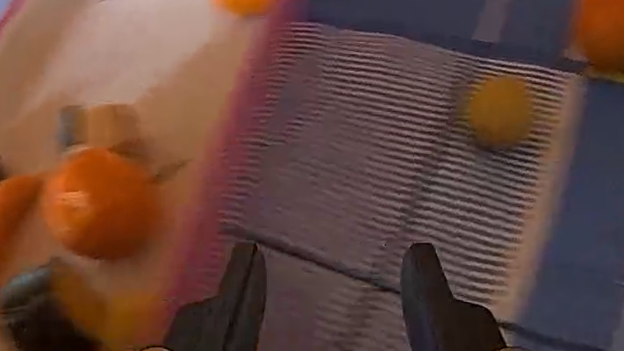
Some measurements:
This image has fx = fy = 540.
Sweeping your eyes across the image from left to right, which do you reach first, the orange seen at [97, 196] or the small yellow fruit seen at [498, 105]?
the orange
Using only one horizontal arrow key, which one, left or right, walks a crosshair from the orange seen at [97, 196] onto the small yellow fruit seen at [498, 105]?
right
